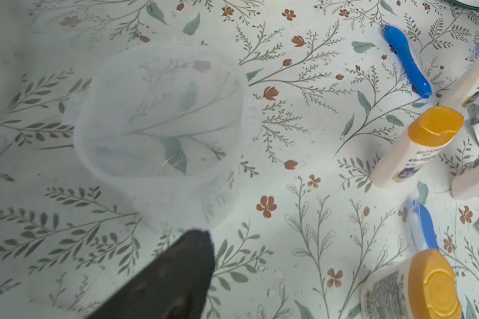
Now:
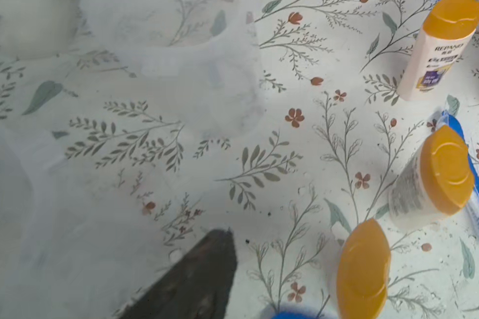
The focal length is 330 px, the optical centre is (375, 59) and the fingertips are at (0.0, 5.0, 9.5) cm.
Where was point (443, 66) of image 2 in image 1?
[420, 164]
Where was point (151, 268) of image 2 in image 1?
out of view
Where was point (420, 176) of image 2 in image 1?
[408, 300]
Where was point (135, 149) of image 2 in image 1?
[81, 247]
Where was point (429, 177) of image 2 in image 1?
[420, 307]
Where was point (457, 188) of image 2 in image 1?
out of view
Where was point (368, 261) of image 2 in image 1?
out of view
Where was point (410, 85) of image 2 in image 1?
[385, 175]
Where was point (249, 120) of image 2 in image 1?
[217, 210]
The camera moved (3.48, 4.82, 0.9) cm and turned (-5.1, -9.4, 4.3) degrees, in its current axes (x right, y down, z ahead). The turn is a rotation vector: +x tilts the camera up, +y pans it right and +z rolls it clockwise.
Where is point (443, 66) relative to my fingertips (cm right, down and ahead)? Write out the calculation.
In image 1: (420, 164)
Lens distortion: small, but non-square pixels can throw off triangulation
Depth ≈ 26.7 cm
Right of the camera = (x − centre x) × depth / focal length = (443 − 375) × 26.7 / 330 = 5.5 cm
Down from the camera = (y − centre y) × depth / focal length = (66 − 59) × 26.7 / 330 = 0.6 cm
Offset = (right, down, depth) − fingertips = (5.5, 0.6, 26.7) − (0.0, 5.0, 9.5) = (5.5, -4.4, 17.2) cm
Between the fingers? no
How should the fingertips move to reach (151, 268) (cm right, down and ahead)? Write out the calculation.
In image 1: out of view, so can't triangulate
Depth ≈ 22.8 cm
Right of the camera ≈ -15.4 cm
Down from the camera ≈ 13.6 cm
Offset = (right, down, depth) − fingertips = (-15.4, 13.6, 22.8) − (0.0, 5.0, 9.5) = (-15.4, 8.6, 13.3) cm
Between the fingers? no
